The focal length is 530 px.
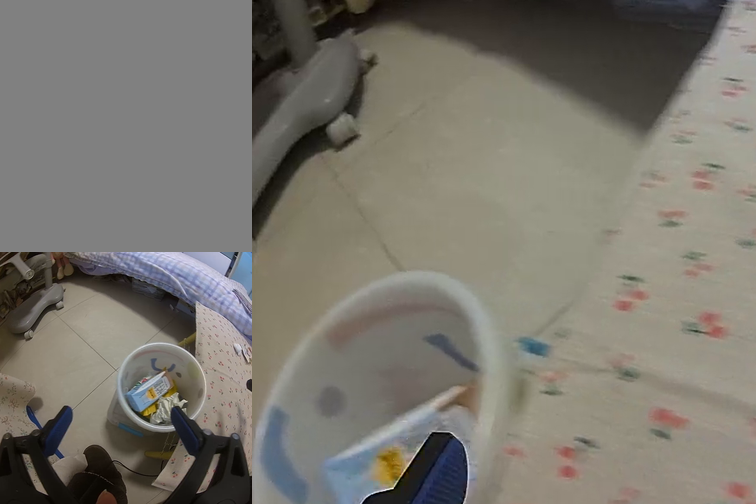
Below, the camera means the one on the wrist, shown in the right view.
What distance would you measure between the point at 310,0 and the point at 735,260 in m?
1.621

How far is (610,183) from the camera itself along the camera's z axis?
2.350ft

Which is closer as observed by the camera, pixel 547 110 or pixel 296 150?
pixel 547 110

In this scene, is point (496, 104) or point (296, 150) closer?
point (496, 104)

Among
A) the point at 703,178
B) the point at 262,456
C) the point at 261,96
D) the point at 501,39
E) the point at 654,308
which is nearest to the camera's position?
the point at 654,308

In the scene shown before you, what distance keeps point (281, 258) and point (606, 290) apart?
82.4 centimetres

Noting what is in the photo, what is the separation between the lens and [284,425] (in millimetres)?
312

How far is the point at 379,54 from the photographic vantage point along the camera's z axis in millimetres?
1300

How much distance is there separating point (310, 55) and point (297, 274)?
57.8cm

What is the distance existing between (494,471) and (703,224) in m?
0.149

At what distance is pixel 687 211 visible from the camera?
0.825ft

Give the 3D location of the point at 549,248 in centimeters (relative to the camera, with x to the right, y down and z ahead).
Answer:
(5.9, -0.4, 68.8)

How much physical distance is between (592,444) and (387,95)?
3.476 feet

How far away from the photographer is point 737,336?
197 mm

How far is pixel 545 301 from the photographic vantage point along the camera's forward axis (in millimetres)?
641

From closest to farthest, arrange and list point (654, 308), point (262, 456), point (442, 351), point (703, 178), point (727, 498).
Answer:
point (727, 498), point (654, 308), point (703, 178), point (262, 456), point (442, 351)

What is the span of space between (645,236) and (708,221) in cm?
3.2

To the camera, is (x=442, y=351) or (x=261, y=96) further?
(x=261, y=96)

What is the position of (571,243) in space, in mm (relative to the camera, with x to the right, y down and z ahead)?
(86, -10, 679)

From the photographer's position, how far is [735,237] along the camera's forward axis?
22.8cm

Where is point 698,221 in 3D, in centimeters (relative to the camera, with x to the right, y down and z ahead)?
(9.3, -1.5, 24.5)

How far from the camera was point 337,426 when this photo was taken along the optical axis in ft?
1.127

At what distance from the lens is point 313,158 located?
1.094 meters
